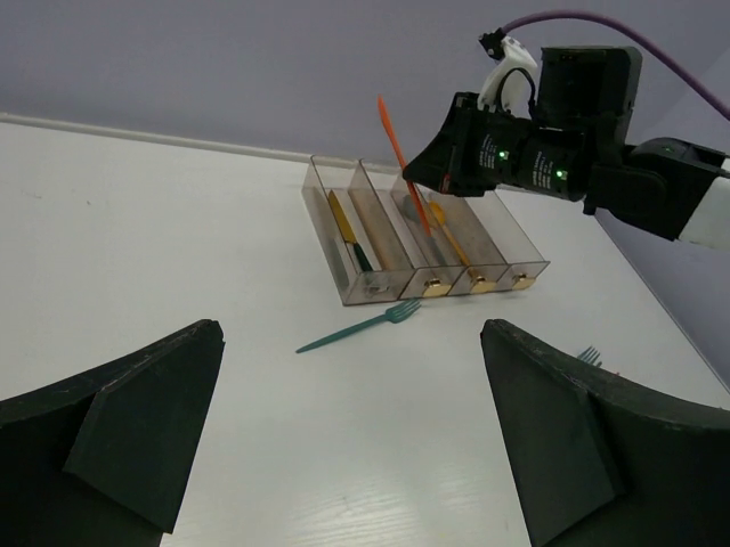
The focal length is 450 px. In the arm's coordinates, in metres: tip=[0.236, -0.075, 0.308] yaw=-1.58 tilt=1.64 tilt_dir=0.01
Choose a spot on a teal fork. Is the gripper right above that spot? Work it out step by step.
Teal fork: at (396, 313)
Spot straight below the gripper: (241, 543)
Error right in the image ~ 0.146 m
Error up in the image ~ 0.269 m
Image right, in the arm's axes = (cos(yaw), sin(yaw)) = (cos(-1.58), sin(-1.58)) = (-0.009, -1.000)
Image up, in the arm's axes = (-sin(yaw), cos(yaw)) = (1.000, -0.009)
Move = error right * image right + error up * image up = 0.146 * (-0.009, -1.000) + 0.269 * (1.000, -0.009) = (0.268, -0.148) m
Goal = tip + move = (0.236, -0.075) + (0.268, -0.148) = (0.504, -0.223) m
Length of the move = sqrt(0.268**2 + (-0.148)**2) = 0.306 m
Lined up (within 0.02 m)? 0.306 >= 0.02, so no
